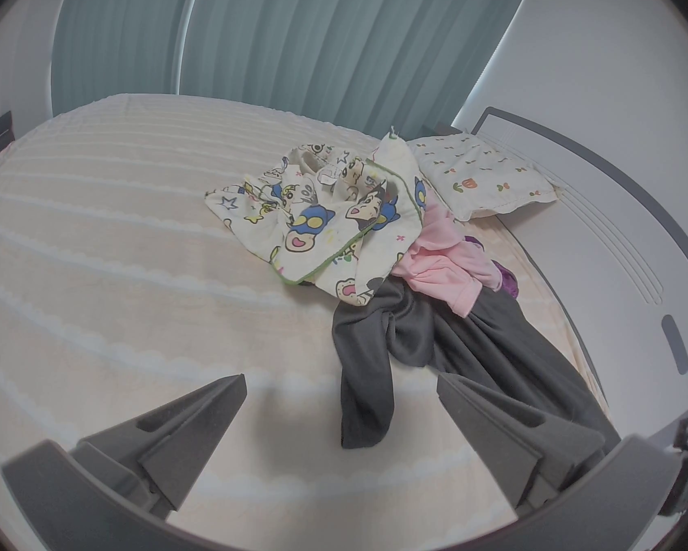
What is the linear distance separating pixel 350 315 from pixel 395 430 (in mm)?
111

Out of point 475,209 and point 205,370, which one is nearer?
point 205,370

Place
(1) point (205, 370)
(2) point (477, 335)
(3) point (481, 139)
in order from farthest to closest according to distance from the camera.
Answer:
(3) point (481, 139) → (2) point (477, 335) → (1) point (205, 370)

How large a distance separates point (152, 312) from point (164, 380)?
0.06 metres

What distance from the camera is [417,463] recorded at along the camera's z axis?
140 mm

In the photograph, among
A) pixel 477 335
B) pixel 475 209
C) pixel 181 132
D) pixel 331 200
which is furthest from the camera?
pixel 475 209

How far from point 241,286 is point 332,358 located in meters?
0.11

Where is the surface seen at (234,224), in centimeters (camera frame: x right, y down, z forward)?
(-12.7, -5.9, 22.6)

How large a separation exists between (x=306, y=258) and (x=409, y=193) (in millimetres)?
114

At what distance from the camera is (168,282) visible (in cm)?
16.3

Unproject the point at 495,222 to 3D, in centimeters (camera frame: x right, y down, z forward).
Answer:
(57.8, -19.9, 69.1)

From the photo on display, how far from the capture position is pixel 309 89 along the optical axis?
990 millimetres

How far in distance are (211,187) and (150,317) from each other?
22.1cm

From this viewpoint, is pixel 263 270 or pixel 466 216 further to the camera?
pixel 466 216

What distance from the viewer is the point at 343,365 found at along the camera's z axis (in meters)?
0.17

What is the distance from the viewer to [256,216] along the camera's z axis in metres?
0.24

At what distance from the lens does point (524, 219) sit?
0.62m

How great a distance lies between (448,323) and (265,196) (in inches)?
10.84

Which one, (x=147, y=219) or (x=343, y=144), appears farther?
(x=343, y=144)

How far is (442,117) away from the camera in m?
1.15

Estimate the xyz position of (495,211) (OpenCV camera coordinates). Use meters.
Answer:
(0.459, -0.192, 0.544)

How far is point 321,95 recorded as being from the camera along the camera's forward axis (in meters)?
1.02

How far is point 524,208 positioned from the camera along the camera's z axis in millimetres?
627
